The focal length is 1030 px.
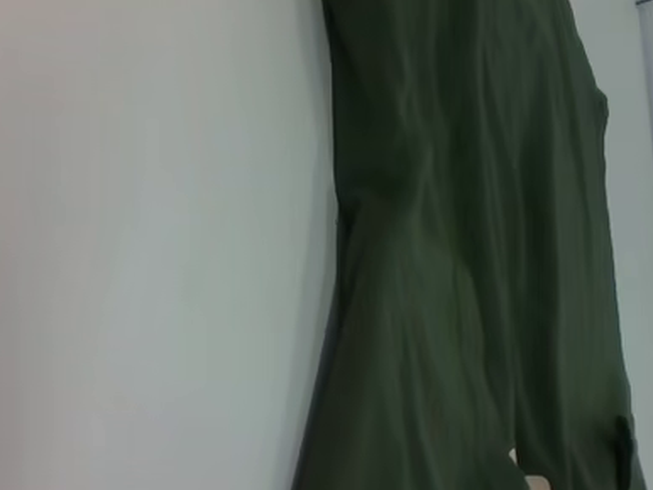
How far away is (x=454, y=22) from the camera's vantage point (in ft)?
1.528

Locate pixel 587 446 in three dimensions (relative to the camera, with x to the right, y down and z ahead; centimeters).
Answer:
(13.4, 10.4, 51.9)

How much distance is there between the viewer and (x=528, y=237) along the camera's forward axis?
51.2 centimetres

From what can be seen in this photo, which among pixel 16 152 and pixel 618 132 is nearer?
pixel 16 152

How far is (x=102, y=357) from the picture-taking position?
0.200 meters

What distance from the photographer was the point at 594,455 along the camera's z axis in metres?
0.519

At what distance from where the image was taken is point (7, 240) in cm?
18.4

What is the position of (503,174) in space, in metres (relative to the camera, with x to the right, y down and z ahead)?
(0.086, -0.034, 0.503)

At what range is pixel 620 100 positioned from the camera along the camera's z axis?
1.000 m

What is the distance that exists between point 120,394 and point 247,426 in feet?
0.157

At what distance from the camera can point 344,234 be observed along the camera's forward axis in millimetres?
317

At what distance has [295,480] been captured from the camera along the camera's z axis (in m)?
0.258

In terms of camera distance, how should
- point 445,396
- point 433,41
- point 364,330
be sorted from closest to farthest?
point 364,330
point 445,396
point 433,41

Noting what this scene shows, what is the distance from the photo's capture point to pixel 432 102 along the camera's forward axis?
424 mm

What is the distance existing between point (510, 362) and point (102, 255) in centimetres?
23.9

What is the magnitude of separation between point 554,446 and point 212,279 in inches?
9.24

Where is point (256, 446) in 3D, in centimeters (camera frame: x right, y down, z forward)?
(-1.7, 4.8, 24.4)

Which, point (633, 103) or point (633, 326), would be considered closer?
point (633, 326)

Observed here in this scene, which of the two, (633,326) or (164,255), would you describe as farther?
(633,326)

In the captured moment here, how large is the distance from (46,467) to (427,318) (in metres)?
0.183

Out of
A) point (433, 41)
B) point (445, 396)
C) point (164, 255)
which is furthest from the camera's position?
point (433, 41)

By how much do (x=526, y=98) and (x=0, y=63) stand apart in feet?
1.452

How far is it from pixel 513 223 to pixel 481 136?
6.7 centimetres
